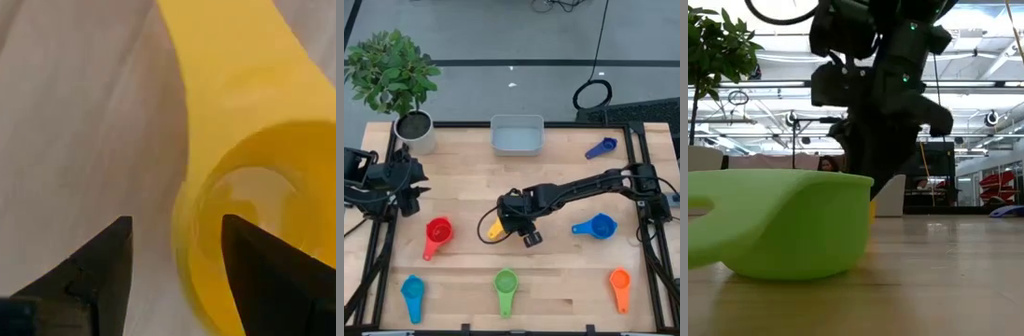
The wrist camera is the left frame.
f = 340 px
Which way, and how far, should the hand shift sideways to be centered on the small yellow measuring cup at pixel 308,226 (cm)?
I'd say 5.4 cm to the right.

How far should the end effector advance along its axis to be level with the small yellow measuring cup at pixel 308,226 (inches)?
Estimated 0.7 in.

